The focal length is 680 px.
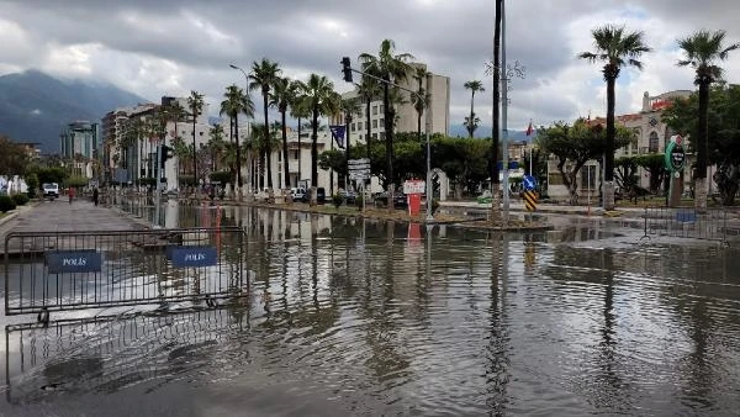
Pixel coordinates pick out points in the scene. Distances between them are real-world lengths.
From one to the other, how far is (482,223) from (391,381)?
1049 inches

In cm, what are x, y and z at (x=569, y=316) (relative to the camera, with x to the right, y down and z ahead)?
(308, 167, 1049)

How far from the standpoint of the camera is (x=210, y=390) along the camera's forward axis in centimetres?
686

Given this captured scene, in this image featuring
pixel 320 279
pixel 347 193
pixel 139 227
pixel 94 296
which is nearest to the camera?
pixel 94 296

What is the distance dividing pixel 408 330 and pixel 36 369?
4.71 metres

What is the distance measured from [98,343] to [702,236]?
81.7ft

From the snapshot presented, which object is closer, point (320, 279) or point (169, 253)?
point (169, 253)

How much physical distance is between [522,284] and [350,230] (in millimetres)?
18782

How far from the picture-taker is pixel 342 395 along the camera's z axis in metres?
6.70

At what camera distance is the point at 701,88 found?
45.6 metres

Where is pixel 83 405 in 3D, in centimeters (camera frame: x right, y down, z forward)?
(-270, 185, 639)

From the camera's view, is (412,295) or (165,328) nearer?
(165,328)

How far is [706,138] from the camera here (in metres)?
45.5

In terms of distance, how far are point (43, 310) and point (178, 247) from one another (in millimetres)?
2281

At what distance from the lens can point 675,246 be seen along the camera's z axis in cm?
2305

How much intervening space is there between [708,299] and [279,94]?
56838 millimetres

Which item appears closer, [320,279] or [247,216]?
[320,279]

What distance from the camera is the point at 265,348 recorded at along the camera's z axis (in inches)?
336

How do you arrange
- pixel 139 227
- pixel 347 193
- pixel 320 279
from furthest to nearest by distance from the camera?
pixel 347 193, pixel 139 227, pixel 320 279

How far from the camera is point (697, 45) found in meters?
45.3

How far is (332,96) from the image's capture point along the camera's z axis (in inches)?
2351

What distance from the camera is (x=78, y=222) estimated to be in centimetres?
3525

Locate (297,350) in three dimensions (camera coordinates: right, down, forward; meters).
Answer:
(-0.90, 1.77, 8.41)
